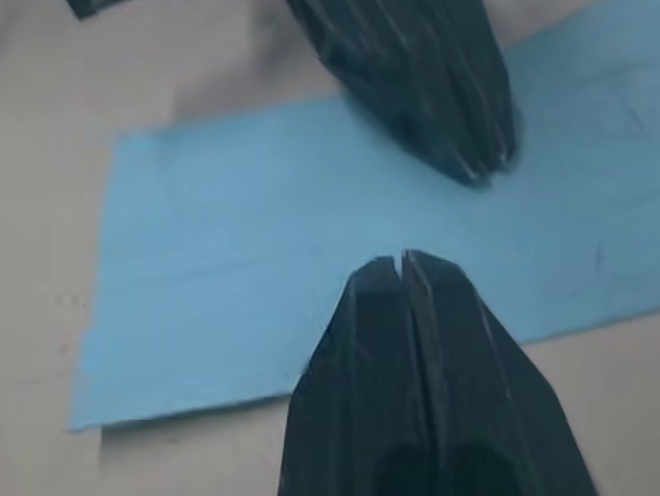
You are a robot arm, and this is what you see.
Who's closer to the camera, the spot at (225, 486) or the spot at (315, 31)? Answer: The spot at (225, 486).
